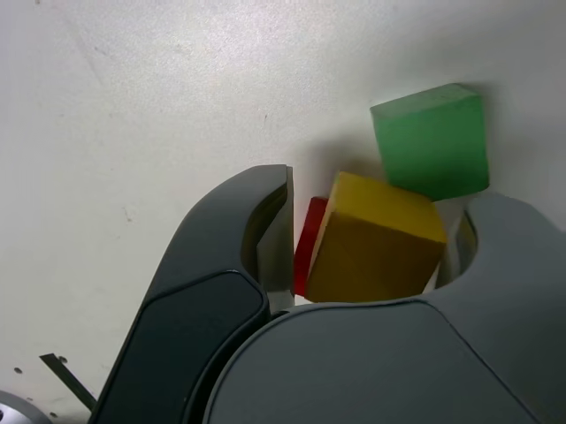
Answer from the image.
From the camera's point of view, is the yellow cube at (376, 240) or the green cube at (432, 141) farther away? green cube
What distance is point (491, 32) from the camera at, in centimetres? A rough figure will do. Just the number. 14
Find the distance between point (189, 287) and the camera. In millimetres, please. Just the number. 74
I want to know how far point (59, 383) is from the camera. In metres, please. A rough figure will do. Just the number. 0.34
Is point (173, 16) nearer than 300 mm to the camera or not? yep
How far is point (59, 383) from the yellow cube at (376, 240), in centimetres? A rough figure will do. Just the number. 37
